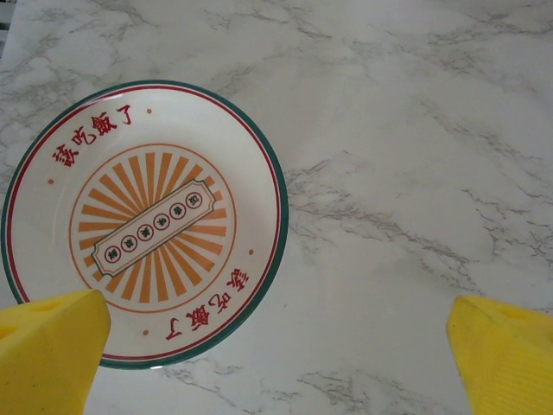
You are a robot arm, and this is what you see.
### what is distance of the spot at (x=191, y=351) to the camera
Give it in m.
It's about 0.212 m away.

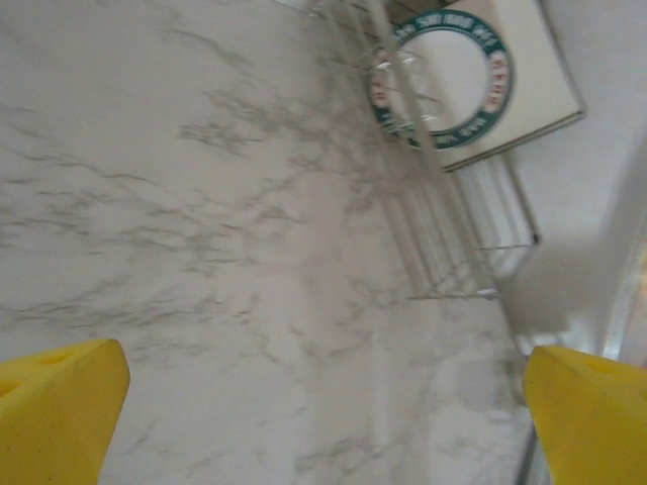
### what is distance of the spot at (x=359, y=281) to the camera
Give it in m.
It's about 0.424 m away.

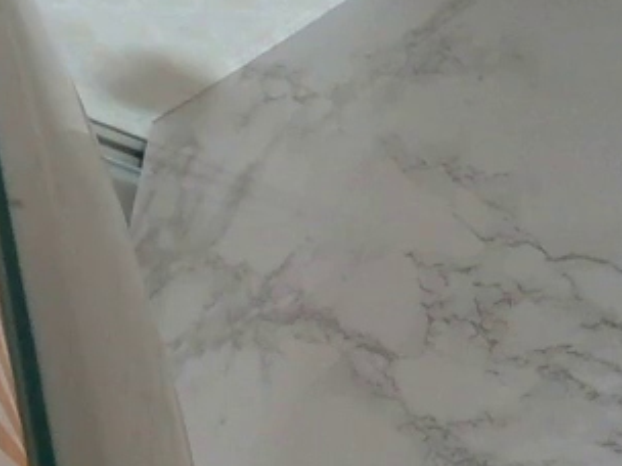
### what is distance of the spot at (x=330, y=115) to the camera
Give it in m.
It's about 0.521 m away.

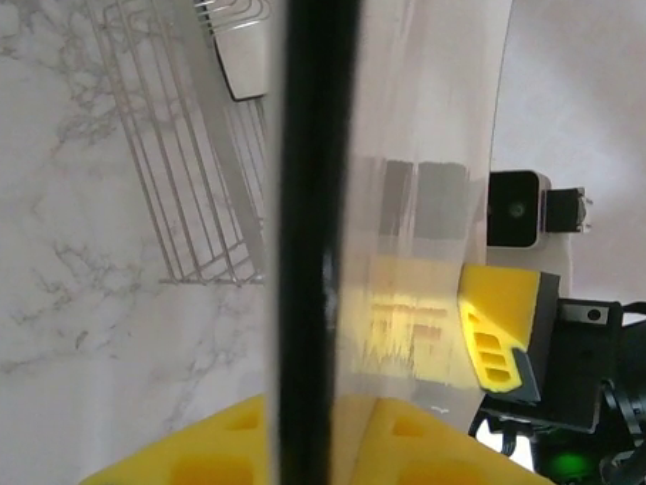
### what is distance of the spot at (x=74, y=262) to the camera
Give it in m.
It's about 0.364 m away.

